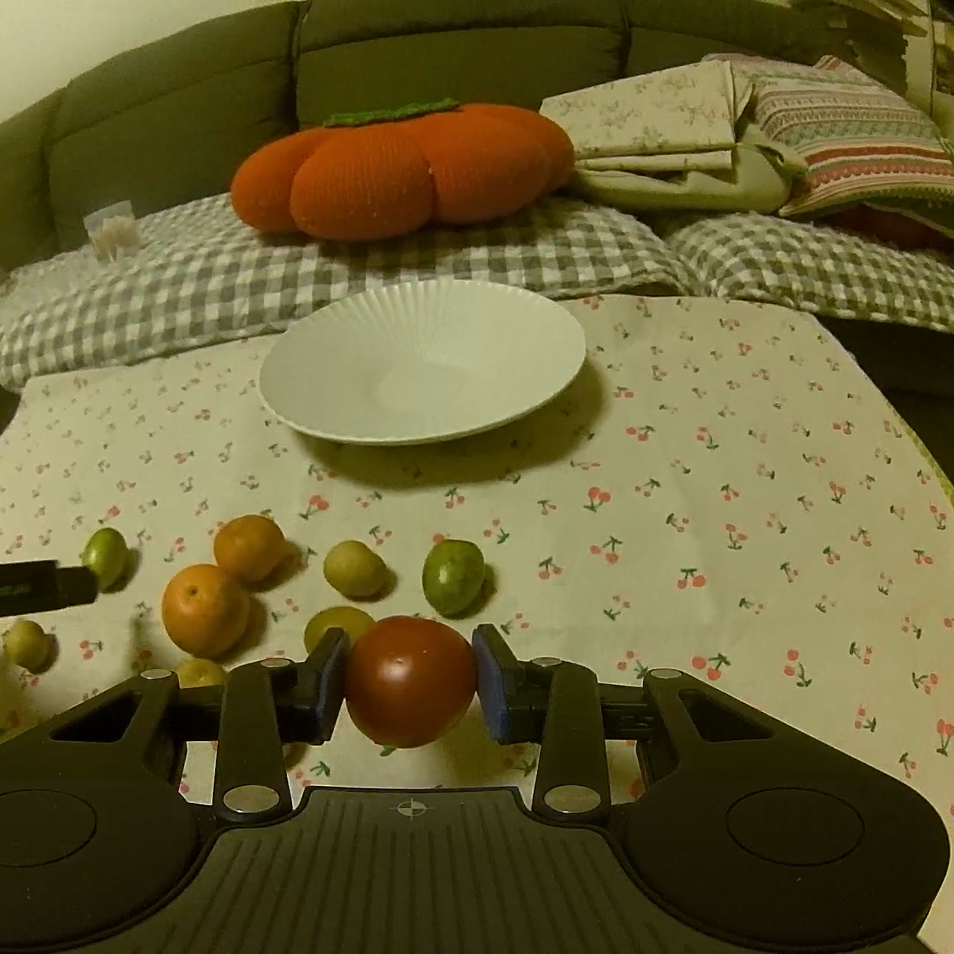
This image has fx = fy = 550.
Q1. Which of the two, the white ribbed plate at pixel column 339, row 411 or the green fruit at pixel column 453, row 576, is further from the camera? Return JSON.
A1. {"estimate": "white ribbed plate"}

Q2. Can you tell me whether the tabletop at pixel column 743, row 470 or the olive sofa at pixel column 192, row 110 is closer to the camera? Return JSON.
A2. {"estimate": "tabletop"}

Q3. The grey checked blanket at pixel column 236, row 279 vs the orange pumpkin-shaped cushion at pixel column 405, row 169, which is nearer the lens? Return JSON.
A3. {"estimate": "orange pumpkin-shaped cushion"}

Q4. depth of the red tomato at pixel column 410, row 679
I need it in cm. Return JSON.
A4. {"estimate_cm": 11.7}

